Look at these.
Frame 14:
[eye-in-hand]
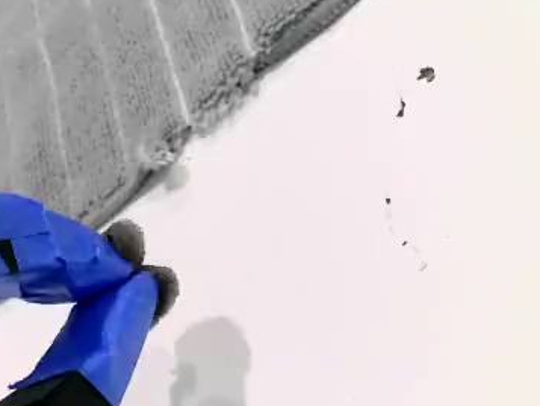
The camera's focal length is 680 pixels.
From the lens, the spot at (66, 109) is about 223 millimeters away.
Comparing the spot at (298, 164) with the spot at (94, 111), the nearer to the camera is the spot at (298, 164).
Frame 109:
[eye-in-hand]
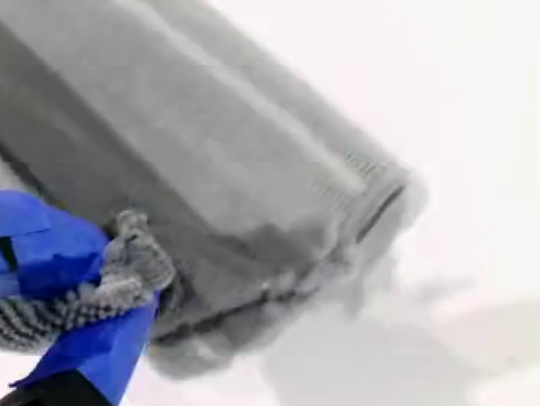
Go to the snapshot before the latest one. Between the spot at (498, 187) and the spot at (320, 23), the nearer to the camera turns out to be the spot at (498, 187).
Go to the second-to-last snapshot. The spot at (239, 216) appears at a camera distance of 164 millimeters.
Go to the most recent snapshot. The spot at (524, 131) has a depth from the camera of 171 millimeters.
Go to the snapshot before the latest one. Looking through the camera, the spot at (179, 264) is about 171 millimeters away.
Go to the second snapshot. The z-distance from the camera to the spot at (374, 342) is 200 millimeters.
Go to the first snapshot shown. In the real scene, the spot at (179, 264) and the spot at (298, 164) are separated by 40 millimeters, point to point.
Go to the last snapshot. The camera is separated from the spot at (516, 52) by 168 millimeters.
